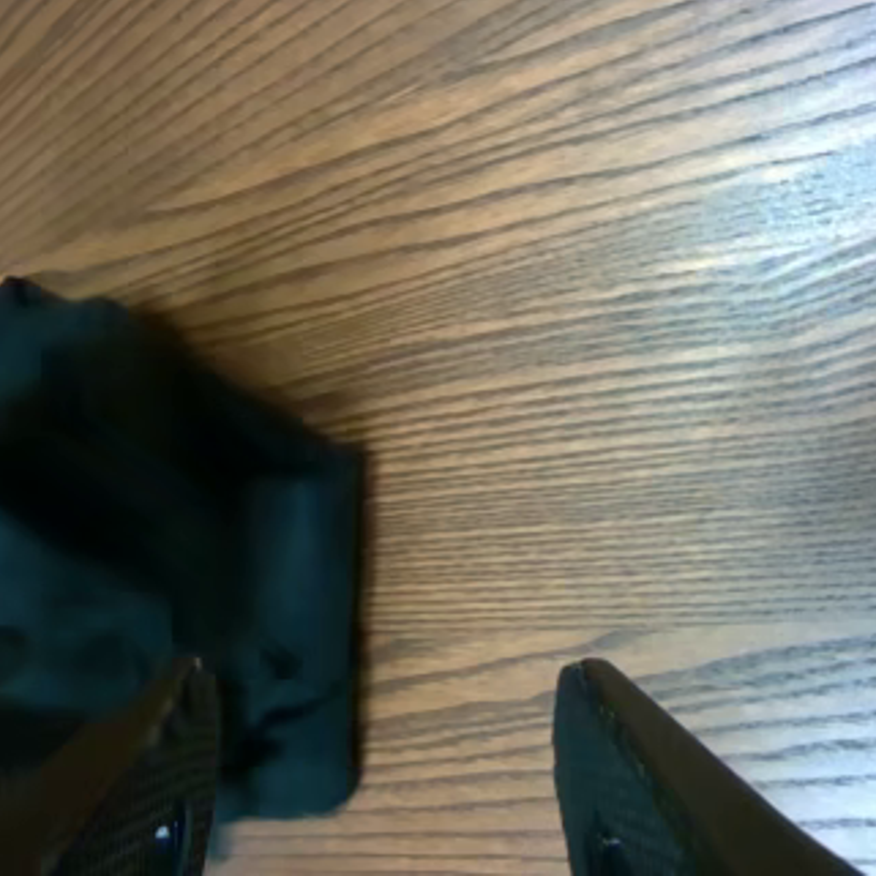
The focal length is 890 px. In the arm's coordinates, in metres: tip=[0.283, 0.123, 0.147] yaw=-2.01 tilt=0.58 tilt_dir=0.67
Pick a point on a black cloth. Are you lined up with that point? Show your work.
Black cloth: pixel (151, 511)
Going straight down, the gripper lands at: (695, 422)
Error right in the picture ≈ -0.160 m
Error up in the picture ≈ -0.041 m
Picture right, in the arm's axes = (cos(yaw), sin(yaw)) = (cos(-2.01), sin(-2.01)) = (-0.425, -0.905)
Picture up, in the arm's axes = (-sin(yaw), cos(yaw)) = (0.905, -0.425)
Move = error right * picture right + error up * picture up = -0.160 * (-0.425, -0.905) + (-0.041) * (0.905, -0.425) = (0.031, 0.162) m
Goal = tip + move = (0.283, 0.123) + (0.031, 0.162) = (0.314, 0.285) m
Distance to move = sqrt(0.031^2 + 0.162^2) = 0.165 m
Lined up (within 0.02 m)? 0.165 >= 0.02, so no
